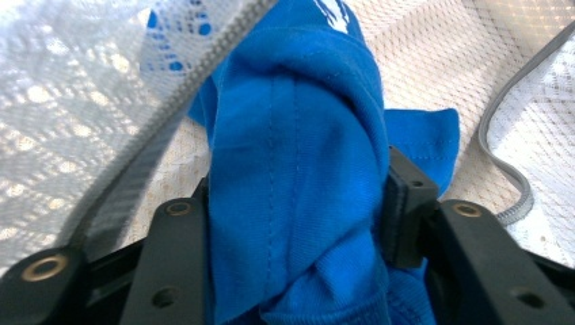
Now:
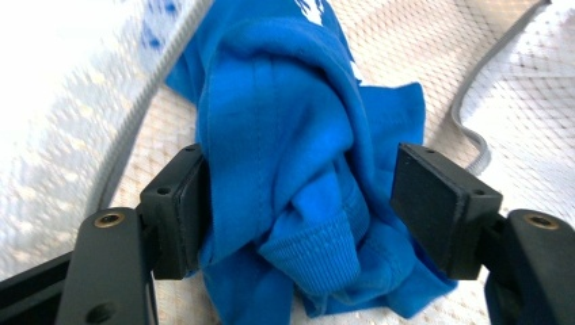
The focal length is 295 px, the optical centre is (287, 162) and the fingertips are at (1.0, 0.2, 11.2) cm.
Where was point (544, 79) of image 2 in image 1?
out of view
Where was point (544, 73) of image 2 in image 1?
out of view
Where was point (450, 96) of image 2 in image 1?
[476, 119]
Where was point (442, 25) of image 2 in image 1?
[465, 39]
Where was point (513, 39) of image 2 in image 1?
[547, 59]
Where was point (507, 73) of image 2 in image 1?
[539, 95]
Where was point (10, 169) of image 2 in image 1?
out of view
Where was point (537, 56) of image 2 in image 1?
[572, 77]
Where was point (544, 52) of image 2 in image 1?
out of view
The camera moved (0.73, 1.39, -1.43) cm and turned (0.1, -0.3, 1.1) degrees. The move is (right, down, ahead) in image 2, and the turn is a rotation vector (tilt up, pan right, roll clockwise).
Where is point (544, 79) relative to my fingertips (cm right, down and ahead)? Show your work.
Same point in image 1: out of view, so can't triangulate
Depth ≈ 17.7 cm
Right of the camera ≈ 15.6 cm
Down from the camera ≈ -5.1 cm
Offset = (right, down, depth) - fingertips = (15.6, -5.1, 17.7) - (1.0, 0.2, 11.2) = (14.6, -5.3, 6.5) cm
Between the fingers? no
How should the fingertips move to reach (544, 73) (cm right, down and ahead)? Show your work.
Same point in image 1: out of view, so can't triangulate
Depth ≈ 17.5 cm
Right of the camera ≈ 15.4 cm
Down from the camera ≈ -5.3 cm
Offset = (right, down, depth) - fingertips = (15.4, -5.3, 17.5) - (1.0, 0.2, 11.2) = (14.4, -5.5, 6.3) cm
Between the fingers? no
